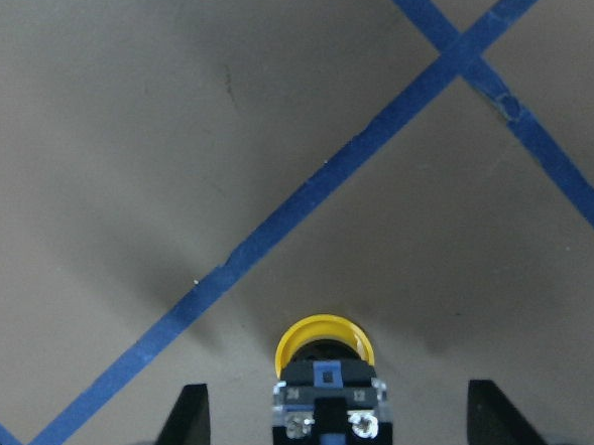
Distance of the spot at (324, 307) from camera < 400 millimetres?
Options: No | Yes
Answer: Yes
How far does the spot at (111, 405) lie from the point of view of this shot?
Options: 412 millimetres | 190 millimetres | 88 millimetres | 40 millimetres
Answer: 190 millimetres
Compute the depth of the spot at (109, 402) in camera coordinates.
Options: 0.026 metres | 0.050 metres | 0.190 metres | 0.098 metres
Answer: 0.190 metres
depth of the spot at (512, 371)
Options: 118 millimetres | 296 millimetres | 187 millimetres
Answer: 187 millimetres
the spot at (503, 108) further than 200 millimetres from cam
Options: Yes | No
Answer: No
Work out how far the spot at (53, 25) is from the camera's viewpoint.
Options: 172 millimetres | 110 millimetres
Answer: 172 millimetres
